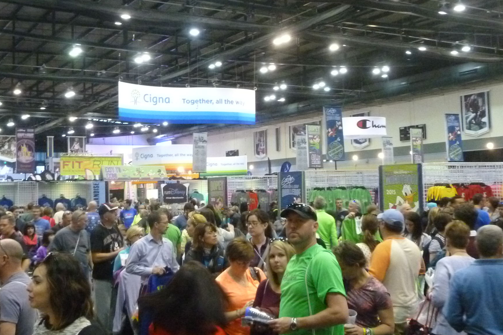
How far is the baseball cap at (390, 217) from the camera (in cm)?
513.0
